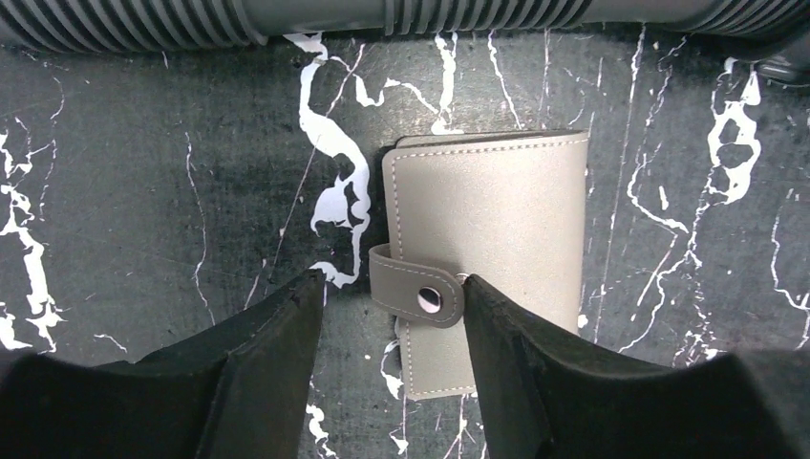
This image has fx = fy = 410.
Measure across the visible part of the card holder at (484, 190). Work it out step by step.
True size ≈ 8.5 cm
Edge pixels: (370, 265), (581, 265)
Size in pixels = 581 − 370 = 211 px
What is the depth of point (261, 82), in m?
0.146
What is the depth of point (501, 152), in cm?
14.6
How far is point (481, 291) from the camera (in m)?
0.121
